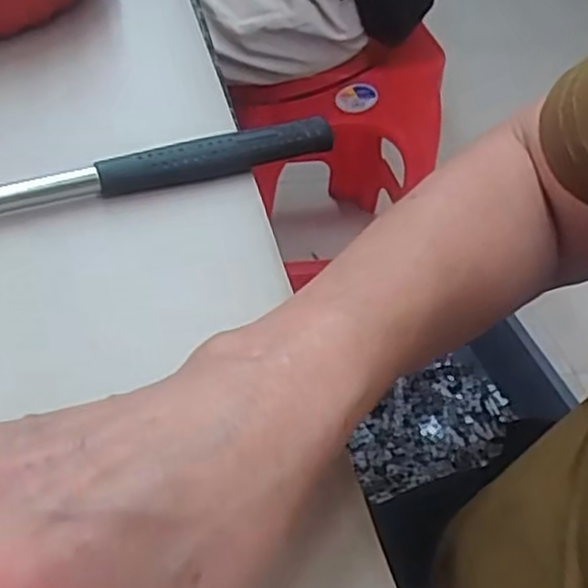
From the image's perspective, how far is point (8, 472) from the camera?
0.502ft

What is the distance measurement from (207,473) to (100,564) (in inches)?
1.28

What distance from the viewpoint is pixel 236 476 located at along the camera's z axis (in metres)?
0.168

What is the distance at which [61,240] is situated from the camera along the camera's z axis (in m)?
0.328

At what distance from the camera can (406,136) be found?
1.108 meters

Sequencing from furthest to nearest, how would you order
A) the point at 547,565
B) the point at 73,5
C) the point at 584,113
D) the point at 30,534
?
the point at 73,5, the point at 584,113, the point at 547,565, the point at 30,534

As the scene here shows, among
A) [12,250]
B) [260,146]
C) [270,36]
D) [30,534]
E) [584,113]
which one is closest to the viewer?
[30,534]

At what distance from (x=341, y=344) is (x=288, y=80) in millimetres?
792

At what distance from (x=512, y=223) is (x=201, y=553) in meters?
0.194

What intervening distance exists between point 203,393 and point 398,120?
3.098 feet

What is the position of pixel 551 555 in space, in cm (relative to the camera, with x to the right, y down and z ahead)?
(9.4, 9.6, 26.1)

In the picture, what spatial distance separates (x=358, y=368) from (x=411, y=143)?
96.1 cm

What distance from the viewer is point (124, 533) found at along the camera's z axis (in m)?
0.147

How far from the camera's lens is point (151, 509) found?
152 millimetres

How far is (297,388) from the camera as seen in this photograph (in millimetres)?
192

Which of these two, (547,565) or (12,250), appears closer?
(547,565)

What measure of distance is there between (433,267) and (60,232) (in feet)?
0.569

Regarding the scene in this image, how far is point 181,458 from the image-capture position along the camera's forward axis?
0.164 metres

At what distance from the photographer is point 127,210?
0.351 m

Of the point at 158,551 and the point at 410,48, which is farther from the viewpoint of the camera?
the point at 410,48

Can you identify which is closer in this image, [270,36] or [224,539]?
[224,539]

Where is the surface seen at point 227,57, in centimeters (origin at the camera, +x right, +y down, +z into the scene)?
(-8.2, -28.8, 89.0)

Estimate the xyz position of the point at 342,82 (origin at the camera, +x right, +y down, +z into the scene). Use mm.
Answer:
(63, -280, 980)
